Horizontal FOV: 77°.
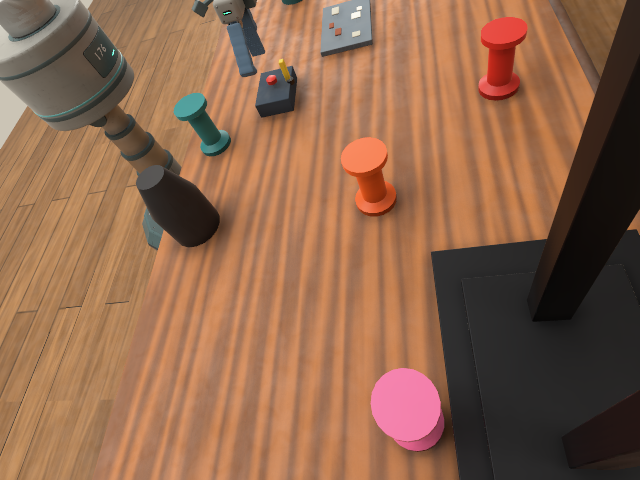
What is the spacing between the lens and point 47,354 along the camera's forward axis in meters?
1.902

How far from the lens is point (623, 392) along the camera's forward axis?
1.626 ft

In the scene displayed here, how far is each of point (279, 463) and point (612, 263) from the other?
568 millimetres

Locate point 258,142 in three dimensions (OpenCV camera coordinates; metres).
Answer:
(-0.150, -0.239, 0.987)

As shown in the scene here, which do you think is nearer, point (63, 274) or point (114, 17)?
point (63, 274)

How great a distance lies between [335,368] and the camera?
2.111ft

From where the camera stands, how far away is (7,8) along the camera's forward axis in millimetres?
1082

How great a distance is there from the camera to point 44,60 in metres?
1.131

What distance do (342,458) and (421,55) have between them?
2.916 feet

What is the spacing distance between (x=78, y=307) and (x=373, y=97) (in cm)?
181.9

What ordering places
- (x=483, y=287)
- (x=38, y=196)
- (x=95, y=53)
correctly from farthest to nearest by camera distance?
(x=38, y=196)
(x=95, y=53)
(x=483, y=287)

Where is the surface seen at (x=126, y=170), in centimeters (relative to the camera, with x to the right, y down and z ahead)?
(-119.2, -42.8, 248.5)

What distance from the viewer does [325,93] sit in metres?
1.011

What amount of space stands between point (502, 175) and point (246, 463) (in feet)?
2.135

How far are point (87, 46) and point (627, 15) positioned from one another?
53.94 inches

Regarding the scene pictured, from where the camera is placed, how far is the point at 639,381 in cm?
49.7

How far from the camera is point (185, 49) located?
10.107ft

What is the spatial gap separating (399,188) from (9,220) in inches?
109.16

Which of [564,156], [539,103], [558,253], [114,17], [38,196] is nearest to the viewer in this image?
[558,253]

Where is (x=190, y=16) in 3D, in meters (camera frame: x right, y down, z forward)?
(-1.078, -1.860, 3.355)

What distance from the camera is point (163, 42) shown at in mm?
3249

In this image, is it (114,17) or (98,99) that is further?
(114,17)

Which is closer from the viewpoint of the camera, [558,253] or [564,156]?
[558,253]
